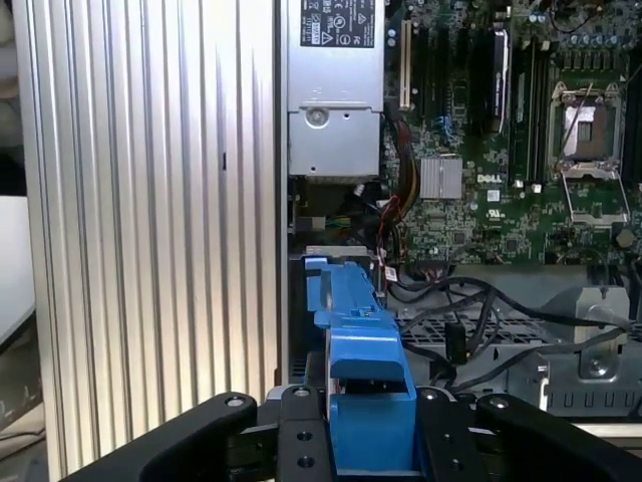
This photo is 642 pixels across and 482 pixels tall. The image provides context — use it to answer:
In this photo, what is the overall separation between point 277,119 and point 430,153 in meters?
0.209

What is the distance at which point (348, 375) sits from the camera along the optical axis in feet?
0.327

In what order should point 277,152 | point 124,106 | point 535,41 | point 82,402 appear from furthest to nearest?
point 82,402 → point 124,106 → point 535,41 → point 277,152

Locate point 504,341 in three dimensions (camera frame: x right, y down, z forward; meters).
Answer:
(0.168, 0.091, 0.362)

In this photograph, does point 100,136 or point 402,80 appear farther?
point 100,136

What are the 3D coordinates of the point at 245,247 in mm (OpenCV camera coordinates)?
(-89, 5, 450)

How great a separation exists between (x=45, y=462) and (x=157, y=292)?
304 millimetres

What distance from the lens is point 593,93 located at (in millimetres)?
411

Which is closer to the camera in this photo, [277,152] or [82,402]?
[277,152]

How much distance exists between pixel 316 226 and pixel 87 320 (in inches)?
12.45

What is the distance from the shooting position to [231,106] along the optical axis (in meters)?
0.433

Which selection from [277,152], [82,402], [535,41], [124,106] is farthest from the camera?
[82,402]

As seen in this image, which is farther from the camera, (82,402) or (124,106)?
(82,402)

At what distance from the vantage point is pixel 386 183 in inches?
15.44

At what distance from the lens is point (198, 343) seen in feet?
1.503

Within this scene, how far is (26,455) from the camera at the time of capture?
52.5cm

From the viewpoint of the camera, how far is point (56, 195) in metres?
0.443

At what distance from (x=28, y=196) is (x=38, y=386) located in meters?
0.237

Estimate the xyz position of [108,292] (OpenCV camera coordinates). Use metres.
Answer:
(-0.248, 0.057, 0.452)

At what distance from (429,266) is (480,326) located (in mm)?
82

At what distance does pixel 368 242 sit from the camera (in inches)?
14.73

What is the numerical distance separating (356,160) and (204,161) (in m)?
0.231

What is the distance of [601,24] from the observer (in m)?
0.406
